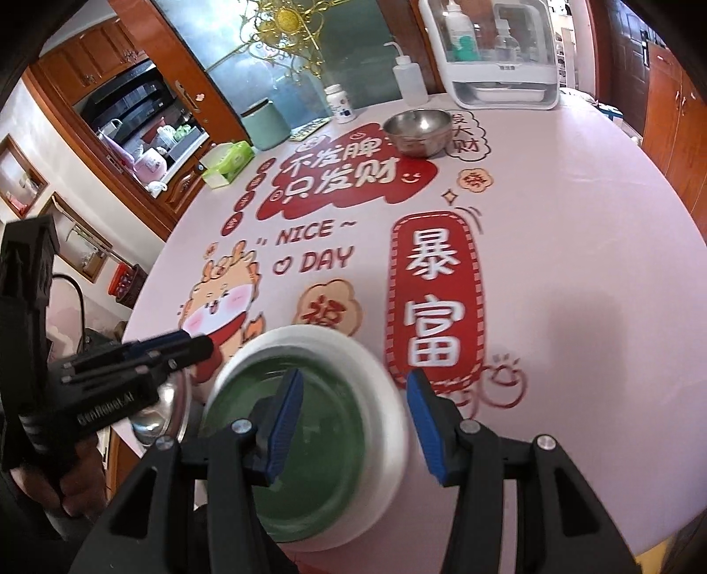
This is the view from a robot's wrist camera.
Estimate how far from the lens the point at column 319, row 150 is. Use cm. The estimated depth of the point at column 319, row 150 from the camera is 51.0 cm.
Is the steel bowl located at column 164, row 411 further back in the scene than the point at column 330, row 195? No
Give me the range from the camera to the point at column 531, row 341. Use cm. The z-distance from the camera to the point at column 531, row 341 is 20.1 cm.
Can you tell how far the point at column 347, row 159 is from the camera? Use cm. Along the camera's viewing axis, the point at column 347, row 159 is 44.8 cm out.
